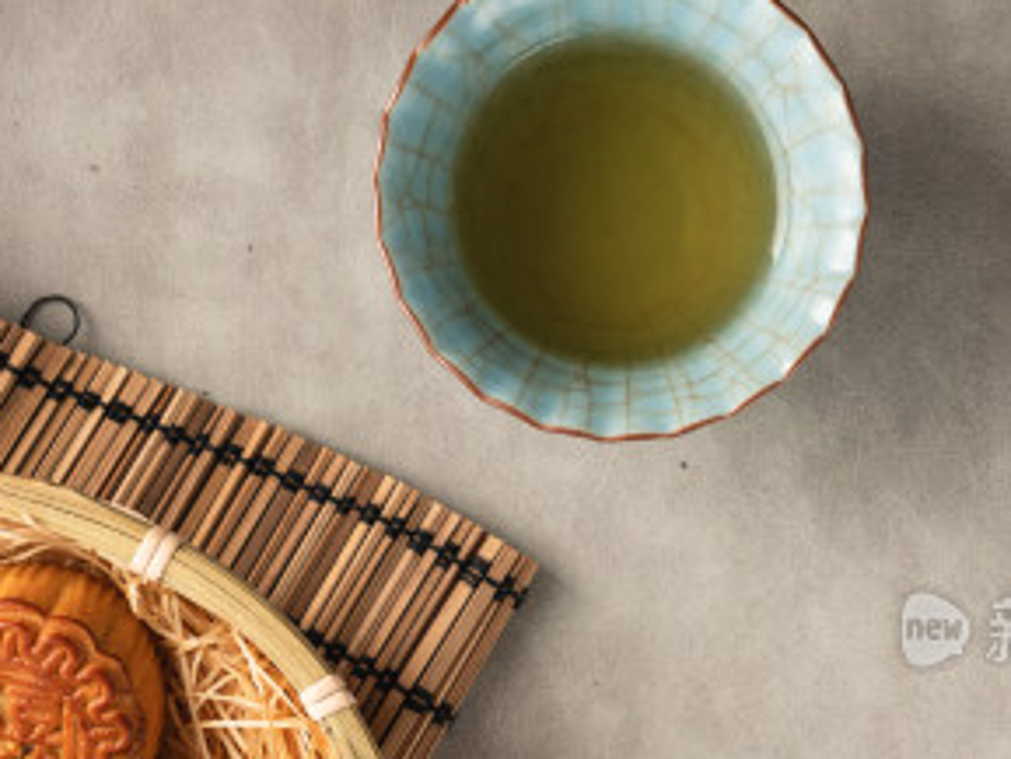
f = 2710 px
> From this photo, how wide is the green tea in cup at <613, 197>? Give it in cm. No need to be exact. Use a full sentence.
For the green tea in cup at <613, 197>, the width is 6 cm.
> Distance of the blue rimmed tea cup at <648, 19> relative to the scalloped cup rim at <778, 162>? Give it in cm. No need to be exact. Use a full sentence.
The Euclidean distance from the scalloped cup rim at <778, 162> to the blue rimmed tea cup at <648, 19> measures 3 cm.
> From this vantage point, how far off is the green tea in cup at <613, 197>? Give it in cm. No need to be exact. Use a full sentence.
The z-distance from the camera to the green tea in cup at <613, 197> is 48 cm.
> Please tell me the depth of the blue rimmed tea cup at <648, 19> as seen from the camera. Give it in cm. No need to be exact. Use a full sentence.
The blue rimmed tea cup at <648, 19> has a depth from the camera of 47 cm.
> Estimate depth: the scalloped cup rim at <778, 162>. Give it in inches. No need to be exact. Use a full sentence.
The range from the camera to the scalloped cup rim at <778, 162> is 19 in.
